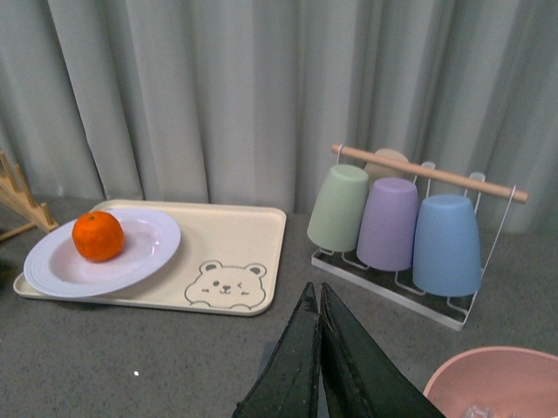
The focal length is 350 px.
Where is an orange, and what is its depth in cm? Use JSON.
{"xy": [98, 234], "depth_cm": 51.6}
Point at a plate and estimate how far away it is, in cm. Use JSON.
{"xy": [55, 269], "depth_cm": 50.9}
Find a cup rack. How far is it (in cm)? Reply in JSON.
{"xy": [450, 313], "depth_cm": 44.9}
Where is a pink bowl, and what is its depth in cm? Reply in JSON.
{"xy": [510, 380], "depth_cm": 29.8}
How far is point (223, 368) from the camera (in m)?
0.39
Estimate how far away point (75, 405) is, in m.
0.36
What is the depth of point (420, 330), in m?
0.44
